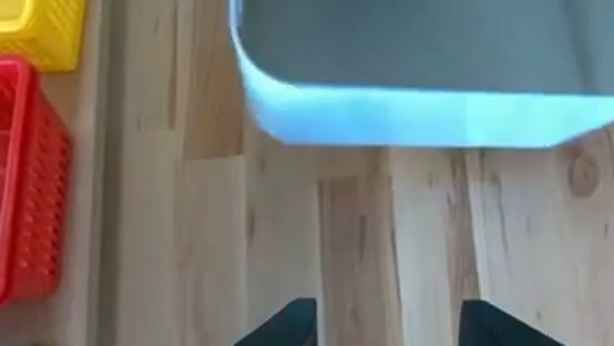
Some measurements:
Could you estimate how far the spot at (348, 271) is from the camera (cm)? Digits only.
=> 33.1
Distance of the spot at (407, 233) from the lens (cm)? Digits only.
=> 33.2
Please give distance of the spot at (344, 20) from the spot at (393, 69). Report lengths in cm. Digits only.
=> 4.4
